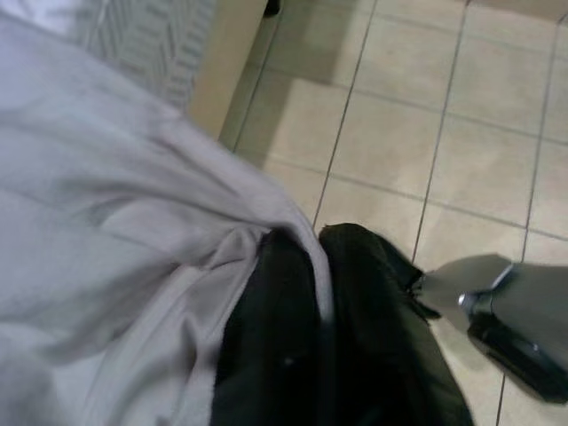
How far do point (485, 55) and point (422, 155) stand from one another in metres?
0.289

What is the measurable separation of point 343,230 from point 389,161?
0.675 metres

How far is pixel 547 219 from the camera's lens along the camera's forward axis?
0.701 m

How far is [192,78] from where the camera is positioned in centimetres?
43.2

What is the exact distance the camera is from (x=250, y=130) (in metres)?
0.724

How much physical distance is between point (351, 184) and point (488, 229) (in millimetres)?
282

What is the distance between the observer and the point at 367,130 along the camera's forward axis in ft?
2.393

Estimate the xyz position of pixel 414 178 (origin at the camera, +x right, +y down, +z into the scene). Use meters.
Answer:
(0.259, -0.069, 0.711)

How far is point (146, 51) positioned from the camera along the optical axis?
1.118 feet

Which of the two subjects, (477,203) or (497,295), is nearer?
(497,295)

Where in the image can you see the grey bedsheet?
(114, 231)

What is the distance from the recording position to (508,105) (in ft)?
2.468

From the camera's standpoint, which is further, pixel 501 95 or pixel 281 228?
pixel 501 95

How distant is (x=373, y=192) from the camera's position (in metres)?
0.702

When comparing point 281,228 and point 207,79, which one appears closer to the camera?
point 281,228

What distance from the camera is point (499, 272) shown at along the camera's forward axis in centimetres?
37.3

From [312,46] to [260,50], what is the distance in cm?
11.5

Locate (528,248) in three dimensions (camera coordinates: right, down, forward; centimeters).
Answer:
(47.3, 6.7, 68.9)
